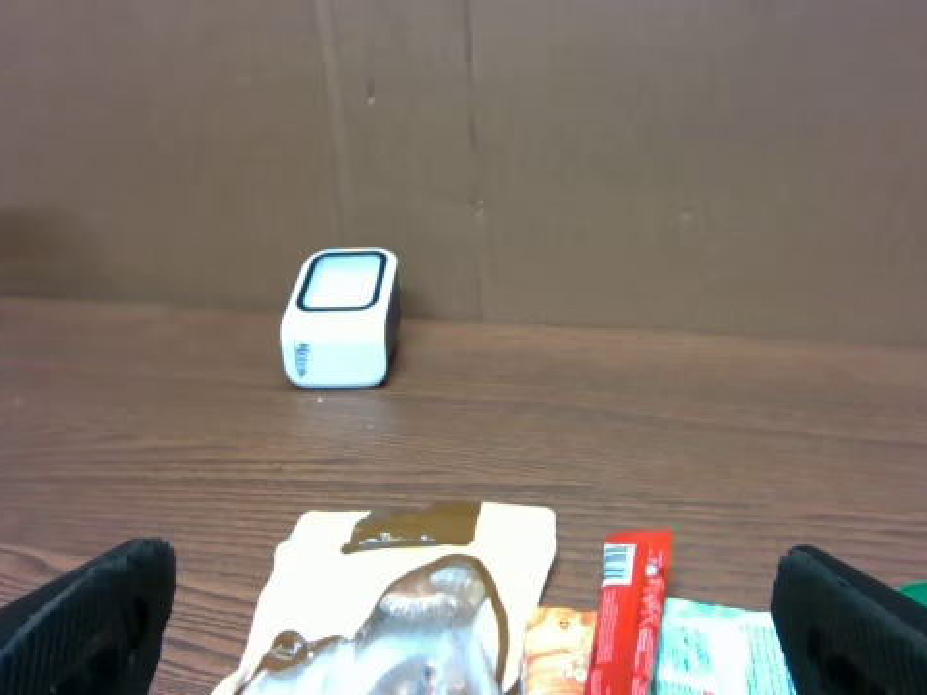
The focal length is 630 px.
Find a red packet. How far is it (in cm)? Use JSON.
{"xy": [640, 549], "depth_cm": 29.6}
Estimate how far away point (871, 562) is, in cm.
33.1
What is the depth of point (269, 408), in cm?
51.0
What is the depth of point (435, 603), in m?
0.29
